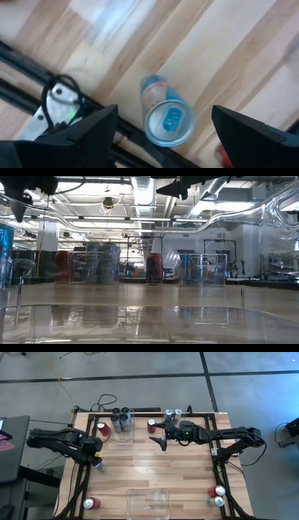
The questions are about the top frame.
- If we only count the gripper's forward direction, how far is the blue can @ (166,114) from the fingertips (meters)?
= 0.036
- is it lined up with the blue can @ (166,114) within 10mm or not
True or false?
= false
